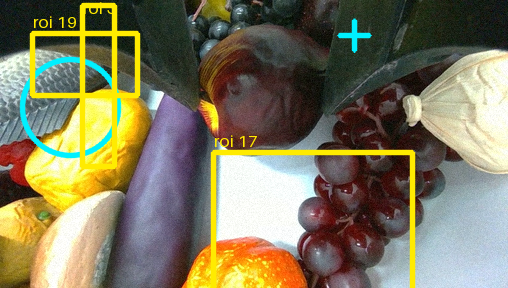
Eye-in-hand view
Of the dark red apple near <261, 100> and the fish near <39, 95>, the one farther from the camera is the fish.
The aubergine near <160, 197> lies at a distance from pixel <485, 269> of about 7.2 inches.
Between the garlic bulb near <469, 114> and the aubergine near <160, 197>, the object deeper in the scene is the aubergine.
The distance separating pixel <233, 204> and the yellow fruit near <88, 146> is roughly 3.9 inches.
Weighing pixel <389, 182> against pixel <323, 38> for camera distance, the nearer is pixel <389, 182>.
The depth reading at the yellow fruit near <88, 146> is 6.2 inches.
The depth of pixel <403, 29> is 2.6 inches.
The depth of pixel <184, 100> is 4.6 inches.
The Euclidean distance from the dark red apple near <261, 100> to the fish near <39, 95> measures 5.6 inches.
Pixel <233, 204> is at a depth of 7.1 inches.
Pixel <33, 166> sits 5.9 inches from the camera.
